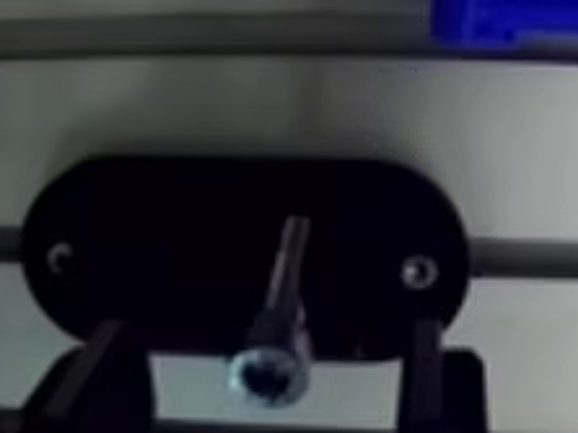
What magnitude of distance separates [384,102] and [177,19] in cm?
5.1

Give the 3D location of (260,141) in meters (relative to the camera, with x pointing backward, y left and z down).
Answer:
(-0.224, 0.006, -0.017)

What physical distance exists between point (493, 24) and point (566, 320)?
0.082 meters

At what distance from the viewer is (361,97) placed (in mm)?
218

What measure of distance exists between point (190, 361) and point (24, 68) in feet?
0.267

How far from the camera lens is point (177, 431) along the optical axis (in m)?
0.253

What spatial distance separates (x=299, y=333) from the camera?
182 mm

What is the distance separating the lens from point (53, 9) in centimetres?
22.2

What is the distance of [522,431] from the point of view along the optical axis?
23.2 cm

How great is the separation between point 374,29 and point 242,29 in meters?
0.030

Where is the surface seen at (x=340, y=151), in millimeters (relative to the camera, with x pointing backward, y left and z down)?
(-222, -12, -14)

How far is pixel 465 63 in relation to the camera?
212 millimetres

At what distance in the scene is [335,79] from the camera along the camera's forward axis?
217mm

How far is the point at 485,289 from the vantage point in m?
0.226

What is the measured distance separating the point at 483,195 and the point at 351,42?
0.045 metres

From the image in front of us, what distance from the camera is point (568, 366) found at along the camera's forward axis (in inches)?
8.95

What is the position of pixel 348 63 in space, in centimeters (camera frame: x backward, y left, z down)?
(-21.6, -1.3, -3.3)

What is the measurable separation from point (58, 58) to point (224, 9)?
0.042 meters
